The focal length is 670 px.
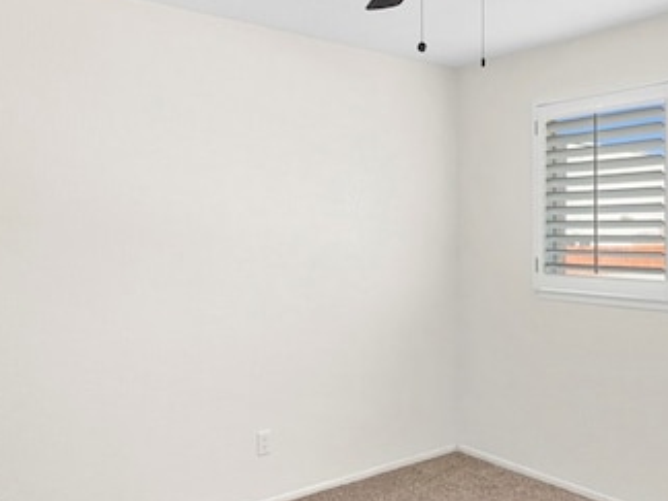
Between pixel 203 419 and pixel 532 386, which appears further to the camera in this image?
pixel 532 386

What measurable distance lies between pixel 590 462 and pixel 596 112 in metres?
1.84

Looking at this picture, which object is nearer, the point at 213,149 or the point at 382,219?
the point at 213,149

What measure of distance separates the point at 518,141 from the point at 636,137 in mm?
715

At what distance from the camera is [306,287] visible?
11.8ft

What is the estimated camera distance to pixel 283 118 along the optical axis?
136 inches

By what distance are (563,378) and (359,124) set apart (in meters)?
1.80

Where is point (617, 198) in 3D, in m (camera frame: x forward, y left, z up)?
(3.40, -1.46, 0.27)

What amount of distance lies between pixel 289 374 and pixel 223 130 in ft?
4.27

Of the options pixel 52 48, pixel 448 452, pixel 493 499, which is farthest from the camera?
pixel 448 452

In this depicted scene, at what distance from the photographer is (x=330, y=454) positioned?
3.72 meters

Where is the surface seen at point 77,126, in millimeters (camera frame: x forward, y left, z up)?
(2831, 1083, 527)

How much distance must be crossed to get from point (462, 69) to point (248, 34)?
1.53 metres

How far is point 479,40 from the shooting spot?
3559mm

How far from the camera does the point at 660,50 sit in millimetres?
3157

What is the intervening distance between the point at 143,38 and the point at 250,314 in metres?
1.41

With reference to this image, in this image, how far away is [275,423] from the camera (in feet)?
11.5

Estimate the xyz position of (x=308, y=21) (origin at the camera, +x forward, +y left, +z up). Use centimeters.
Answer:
(328, 13, 114)

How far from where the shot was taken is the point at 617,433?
3406 mm

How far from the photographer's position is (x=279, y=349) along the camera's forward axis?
3497mm

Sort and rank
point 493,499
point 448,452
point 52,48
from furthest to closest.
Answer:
1. point 448,452
2. point 493,499
3. point 52,48

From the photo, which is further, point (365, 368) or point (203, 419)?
point (365, 368)

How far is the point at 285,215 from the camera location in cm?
350
